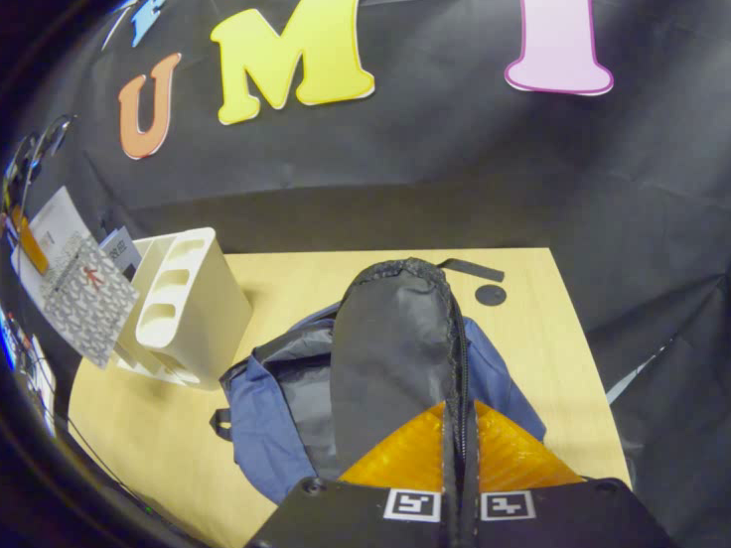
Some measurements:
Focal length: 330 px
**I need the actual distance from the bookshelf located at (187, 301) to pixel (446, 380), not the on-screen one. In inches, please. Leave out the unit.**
17.5

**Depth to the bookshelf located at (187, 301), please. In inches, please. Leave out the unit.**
17.8

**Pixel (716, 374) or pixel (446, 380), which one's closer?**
pixel (446, 380)

